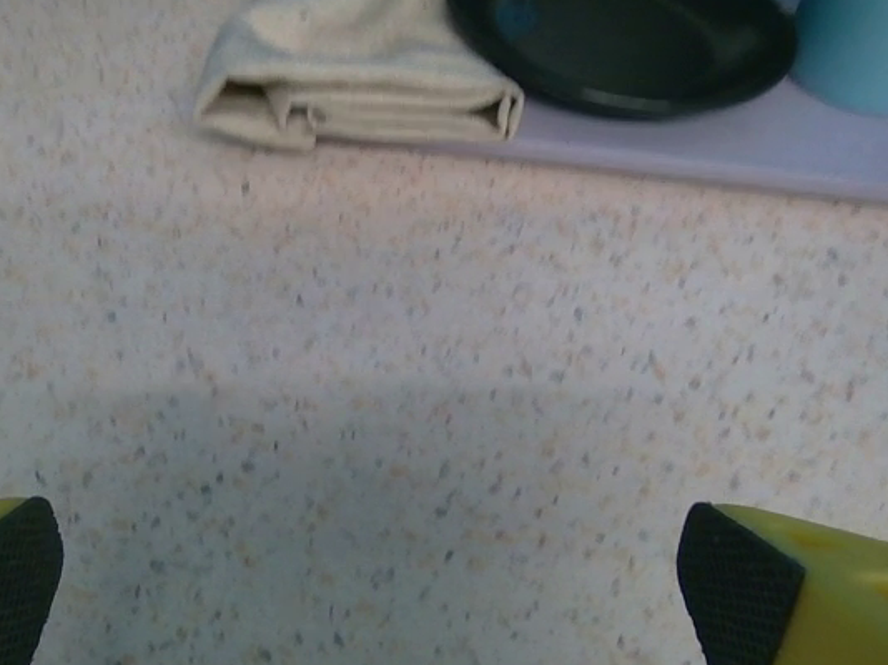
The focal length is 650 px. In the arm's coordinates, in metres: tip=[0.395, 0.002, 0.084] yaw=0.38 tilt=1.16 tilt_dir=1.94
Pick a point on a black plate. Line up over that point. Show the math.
Black plate: at (616, 25)
Going straight down, the gripper lands at: (358, 646)
Gap right in the image ≈ 0.112 m
Gap up in the image ≈ 0.251 m
Image right, in the arm's axes = (cos(yaw), sin(yaw)) = (cos(0.38), sin(0.38)) = (0.929, 0.371)
Image up, in the arm's axes = (-sin(yaw), cos(yaw)) = (-0.371, 0.929)
Move = gap right * image right + gap up * image up = 0.112 * (0.929, 0.371) + 0.251 * (-0.371, 0.929) = (0.011, 0.275) m
Target = tip + move = (0.395, 0.002) + (0.011, 0.275) = (0.406, 0.277) m
Length of the move = sqrt(0.011^2 + 0.275^2) = 0.275 m
Lined up to begin with (within 0.02 m)? 0.275 >= 0.02, so no
